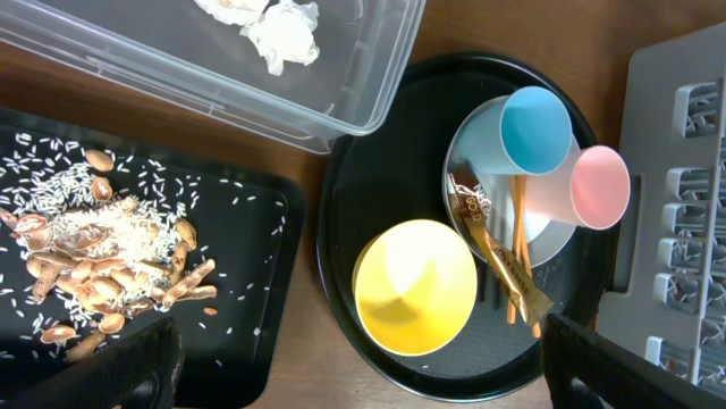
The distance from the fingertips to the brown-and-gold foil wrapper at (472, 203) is 0.300 m.
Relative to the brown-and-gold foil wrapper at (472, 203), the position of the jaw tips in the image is lower.
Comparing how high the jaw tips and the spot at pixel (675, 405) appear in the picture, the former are higher.
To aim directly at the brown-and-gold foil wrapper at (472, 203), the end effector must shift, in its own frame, down.
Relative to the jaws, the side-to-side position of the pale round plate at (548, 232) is 0.213 m to the right.
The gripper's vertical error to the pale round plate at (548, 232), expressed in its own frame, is 0.142 m down.
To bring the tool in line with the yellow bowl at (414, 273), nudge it right.
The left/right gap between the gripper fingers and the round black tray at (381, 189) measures 0.018 m to the right.
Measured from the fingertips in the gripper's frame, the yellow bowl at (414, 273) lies 0.051 m to the right, 0.153 m down and 0.233 m forward.
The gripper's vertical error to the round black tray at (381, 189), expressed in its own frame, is 0.074 m down.
